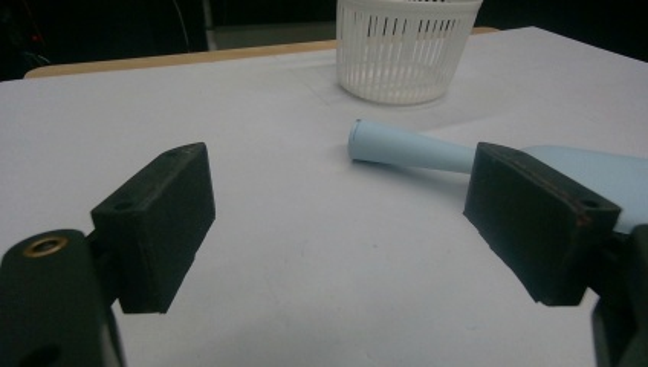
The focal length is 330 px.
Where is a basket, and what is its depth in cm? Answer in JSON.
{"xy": [401, 35], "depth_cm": 28.6}
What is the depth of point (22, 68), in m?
1.239
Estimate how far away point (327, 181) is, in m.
0.235
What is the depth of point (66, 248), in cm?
6.2
